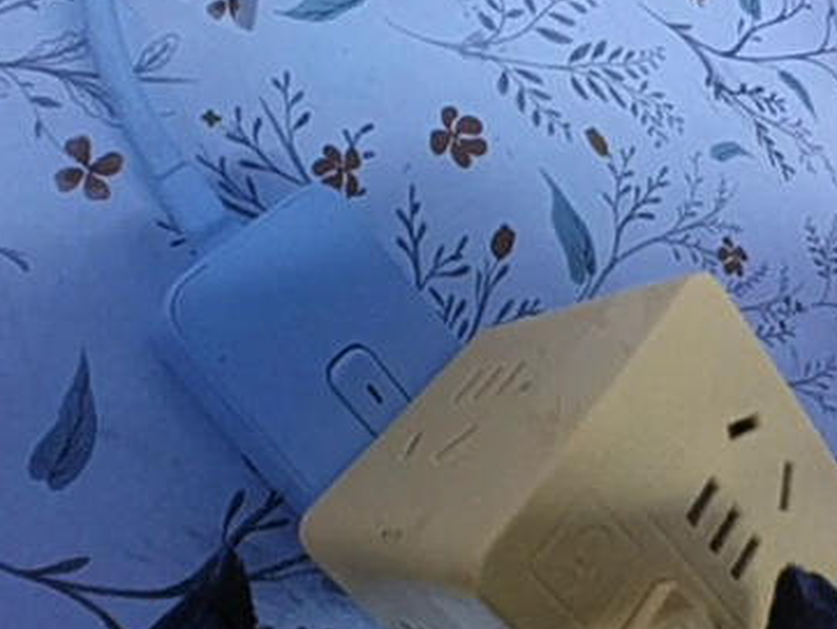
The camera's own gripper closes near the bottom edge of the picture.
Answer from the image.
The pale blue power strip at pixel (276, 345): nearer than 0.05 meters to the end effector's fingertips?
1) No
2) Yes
1
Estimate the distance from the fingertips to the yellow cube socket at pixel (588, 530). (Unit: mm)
19 millimeters
